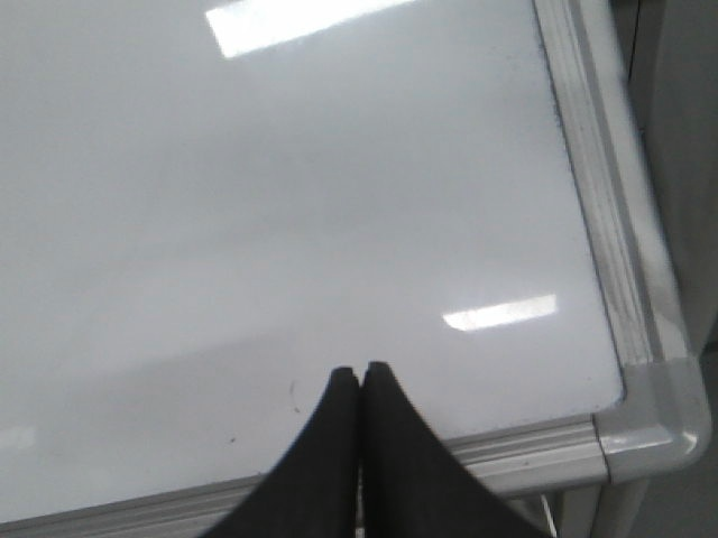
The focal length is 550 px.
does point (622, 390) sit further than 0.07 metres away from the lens Yes.
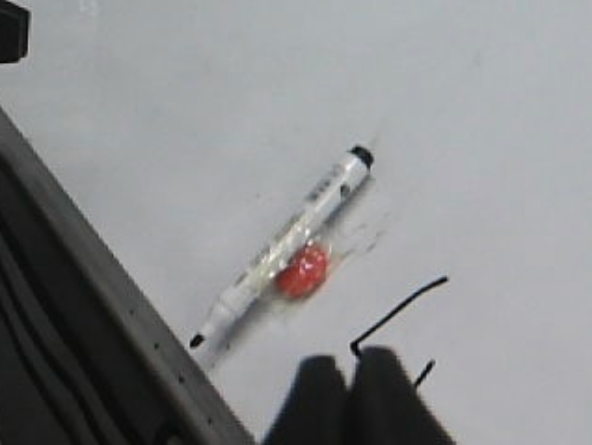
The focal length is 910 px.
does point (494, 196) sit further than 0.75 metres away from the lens No.
